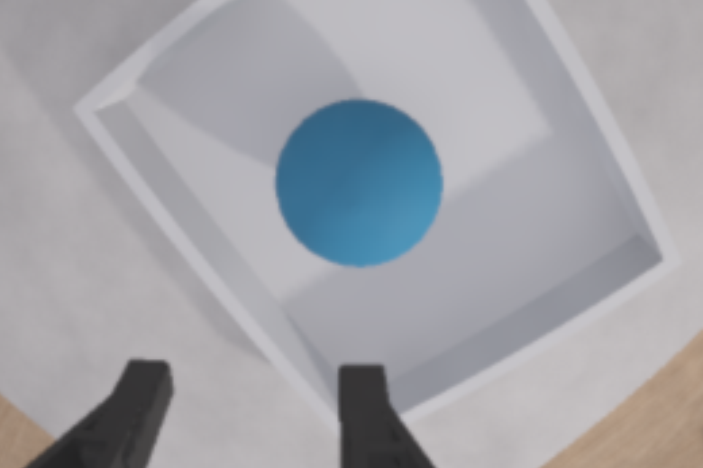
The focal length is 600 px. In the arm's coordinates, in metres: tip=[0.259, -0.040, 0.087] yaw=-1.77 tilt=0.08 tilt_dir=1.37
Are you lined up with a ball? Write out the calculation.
Ball: pixel (358, 182)
Spot straight below the gripper: (314, 200)
Error right in the picture ≈ 0.015 m
Error up in the picture ≈ 0.007 m
Picture right, in the arm's axes = (cos(yaw), sin(yaw)) = (cos(-1.77), sin(-1.77)) = (-0.198, -0.980)
Picture up, in the arm's axes = (-sin(yaw), cos(yaw)) = (0.980, -0.198)
Move = error right * picture right + error up * picture up = 0.015 * (-0.198, -0.980) + 0.007 * (0.980, -0.198) = (0.004, -0.016) m
Target = tip + move = (0.259, -0.040) + (0.004, -0.016) = (0.263, -0.056) m
Length of the move = sqrt(0.004^2 + (-0.016)^2) = 0.016 m
Lined up (within 0.02 m)? 0.016 < 0.02, so yes
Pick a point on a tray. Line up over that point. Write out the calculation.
Tray: pixel (433, 58)
Spot straight below the gripper: (314, 200)
Error right in the picture ≈ 0.045 m
Error up in the picture ≈ 0.045 m
Picture right, in the arm's axes = (cos(yaw), sin(yaw)) = (cos(-1.77), sin(-1.77)) = (-0.198, -0.980)
Picture up, in the arm's axes = (-sin(yaw), cos(yaw)) = (0.980, -0.198)
Move = error right * picture right + error up * picture up = 0.045 * (-0.198, -0.980) + 0.045 * (0.980, -0.198) = (0.035, -0.053) m
Target = tip + move = (0.259, -0.040) + (0.035, -0.053) = (0.294, -0.093) m
Length of the move = sqrt(0.035^2 + (-0.053)^2) = 0.064 m
Lined up to begin with (within 0.02 m)? 0.064 >= 0.02, so no
